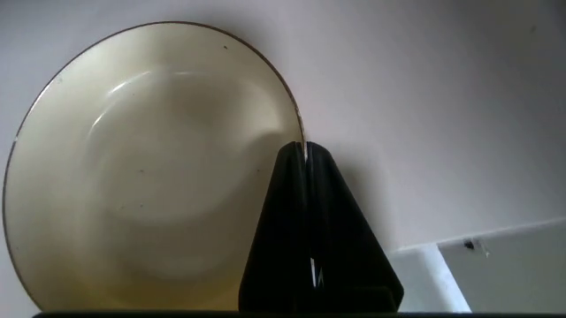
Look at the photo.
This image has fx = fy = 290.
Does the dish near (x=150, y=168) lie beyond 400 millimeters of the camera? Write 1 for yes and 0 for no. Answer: 0
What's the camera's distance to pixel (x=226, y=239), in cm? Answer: The depth is 15.4 centimeters.
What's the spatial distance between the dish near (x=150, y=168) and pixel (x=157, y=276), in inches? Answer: Just about 2.4 inches.
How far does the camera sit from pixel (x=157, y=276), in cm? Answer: Somewhere near 15.5 centimeters.
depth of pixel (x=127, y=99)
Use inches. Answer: 6.7 inches, roughly.
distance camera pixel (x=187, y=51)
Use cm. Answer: It's roughly 15.7 centimeters from the lens.
